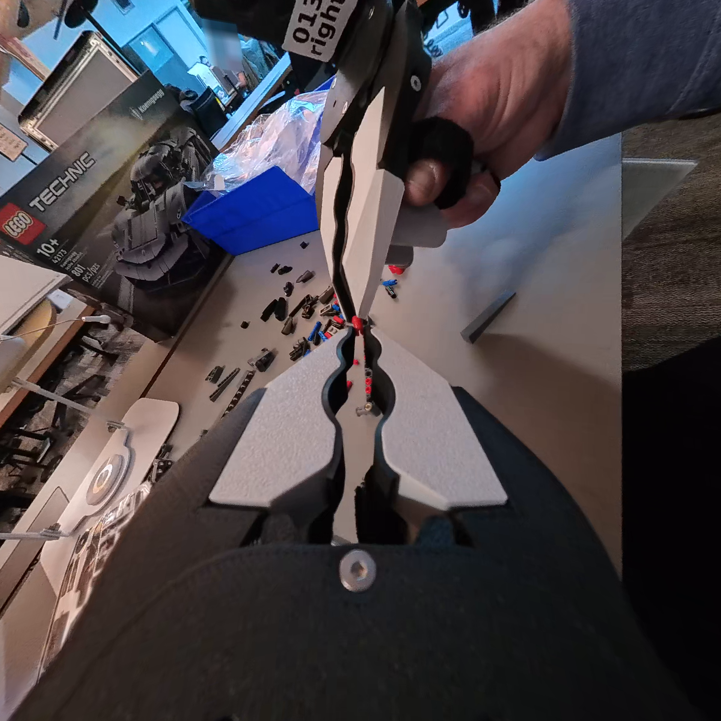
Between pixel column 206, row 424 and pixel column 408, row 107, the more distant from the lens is pixel column 206, row 424.
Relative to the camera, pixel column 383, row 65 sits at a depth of 140 mm.
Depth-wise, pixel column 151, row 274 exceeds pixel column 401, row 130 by 392 mm.
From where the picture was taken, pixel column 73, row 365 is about 3517 mm away.
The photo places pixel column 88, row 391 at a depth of 3186 mm.
